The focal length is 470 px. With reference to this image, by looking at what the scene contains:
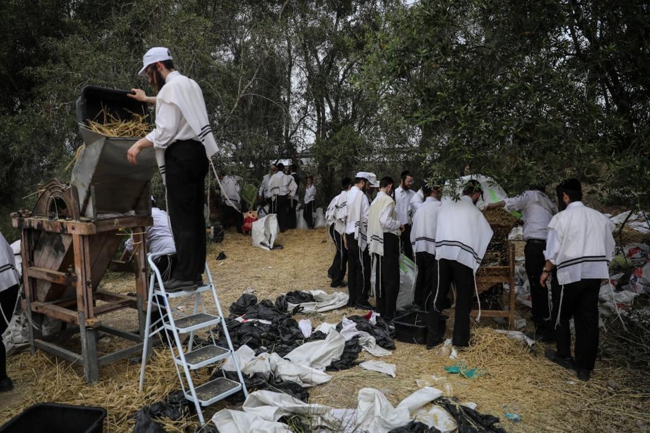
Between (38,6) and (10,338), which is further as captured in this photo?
(38,6)

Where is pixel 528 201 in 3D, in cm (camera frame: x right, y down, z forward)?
(262, -20, 607)

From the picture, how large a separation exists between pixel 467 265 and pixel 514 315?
1.29 meters

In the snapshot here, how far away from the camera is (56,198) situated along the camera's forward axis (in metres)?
4.60

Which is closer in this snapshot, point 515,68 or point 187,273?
point 187,273

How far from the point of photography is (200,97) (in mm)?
3594

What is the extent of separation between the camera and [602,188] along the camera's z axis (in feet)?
16.2

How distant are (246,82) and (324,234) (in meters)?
4.66

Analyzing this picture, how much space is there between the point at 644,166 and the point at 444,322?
2.72 metres

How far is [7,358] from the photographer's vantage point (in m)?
5.17

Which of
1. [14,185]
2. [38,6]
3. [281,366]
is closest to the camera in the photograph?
[281,366]

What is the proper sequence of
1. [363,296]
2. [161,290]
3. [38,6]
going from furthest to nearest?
[38,6], [363,296], [161,290]

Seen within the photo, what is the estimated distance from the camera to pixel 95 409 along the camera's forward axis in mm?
3309

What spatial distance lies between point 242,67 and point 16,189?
8.03 metres

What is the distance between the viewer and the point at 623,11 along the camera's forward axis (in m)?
4.47

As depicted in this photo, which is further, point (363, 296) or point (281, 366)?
point (363, 296)

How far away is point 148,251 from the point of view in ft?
16.9

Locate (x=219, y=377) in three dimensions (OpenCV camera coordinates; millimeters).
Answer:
(-911, 1389, 4062)

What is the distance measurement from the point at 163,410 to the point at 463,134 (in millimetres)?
3719

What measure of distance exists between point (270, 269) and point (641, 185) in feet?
23.1

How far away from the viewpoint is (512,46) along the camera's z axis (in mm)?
5086

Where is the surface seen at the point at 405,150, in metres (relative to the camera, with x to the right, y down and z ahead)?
(1.54, -1.26, 9.02)

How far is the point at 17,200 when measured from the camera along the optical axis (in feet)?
46.0
